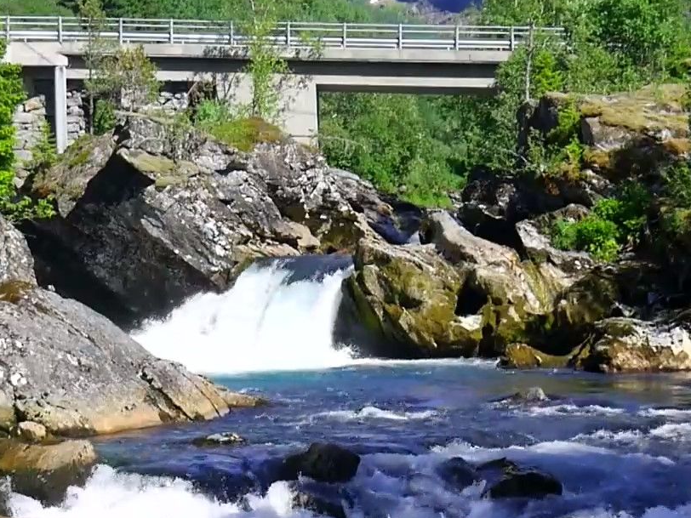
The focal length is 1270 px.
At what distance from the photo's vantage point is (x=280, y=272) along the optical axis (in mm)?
35499

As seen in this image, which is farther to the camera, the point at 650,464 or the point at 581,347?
the point at 581,347

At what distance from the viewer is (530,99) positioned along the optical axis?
153 ft

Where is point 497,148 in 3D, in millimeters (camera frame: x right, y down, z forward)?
(5340, -3873, 44697)

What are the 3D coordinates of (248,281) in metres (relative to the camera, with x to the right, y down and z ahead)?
(-2.74, 0.64, 36.09)

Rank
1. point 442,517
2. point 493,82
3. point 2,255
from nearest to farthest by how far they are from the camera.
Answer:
point 442,517, point 2,255, point 493,82

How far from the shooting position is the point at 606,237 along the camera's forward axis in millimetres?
35852

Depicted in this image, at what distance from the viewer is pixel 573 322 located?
99.6ft

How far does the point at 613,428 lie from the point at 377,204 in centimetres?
2538

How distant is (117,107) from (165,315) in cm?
1466

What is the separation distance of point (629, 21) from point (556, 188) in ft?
63.1

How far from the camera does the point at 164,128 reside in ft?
142

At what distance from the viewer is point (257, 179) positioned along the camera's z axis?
41.0 metres

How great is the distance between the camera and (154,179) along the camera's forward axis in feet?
120

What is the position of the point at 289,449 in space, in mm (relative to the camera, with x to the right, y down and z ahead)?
(-786, 2691, 17786)

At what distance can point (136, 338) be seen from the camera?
35492mm

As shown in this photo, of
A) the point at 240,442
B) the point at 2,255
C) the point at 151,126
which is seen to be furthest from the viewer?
the point at 151,126

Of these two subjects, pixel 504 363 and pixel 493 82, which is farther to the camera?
pixel 493 82

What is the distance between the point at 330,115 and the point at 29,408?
165 ft

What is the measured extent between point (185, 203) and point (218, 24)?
1964cm

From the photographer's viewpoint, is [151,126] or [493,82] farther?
[493,82]

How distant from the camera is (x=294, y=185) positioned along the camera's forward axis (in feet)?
138

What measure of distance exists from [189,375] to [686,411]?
864 centimetres
